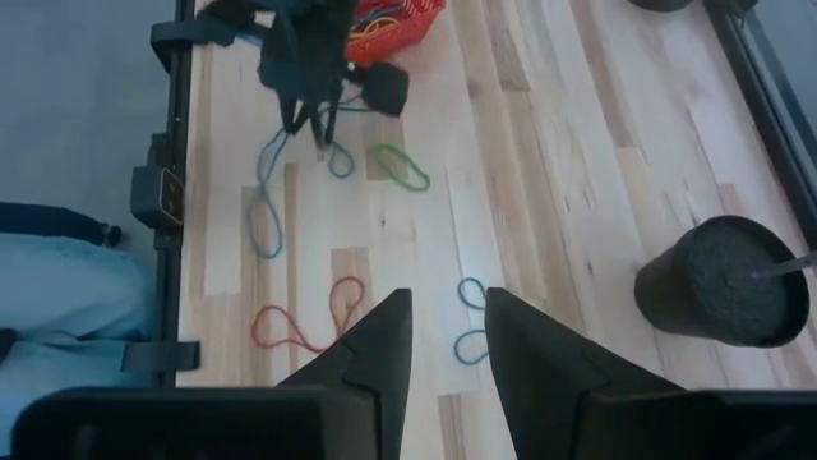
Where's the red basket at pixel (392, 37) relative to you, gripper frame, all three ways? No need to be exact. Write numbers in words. left: three centimetres, then up: ten centimetres, then forward: forty-three centimetres
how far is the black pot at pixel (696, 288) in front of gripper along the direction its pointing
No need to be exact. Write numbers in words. twenty-three centimetres
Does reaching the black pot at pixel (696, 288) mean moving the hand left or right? right
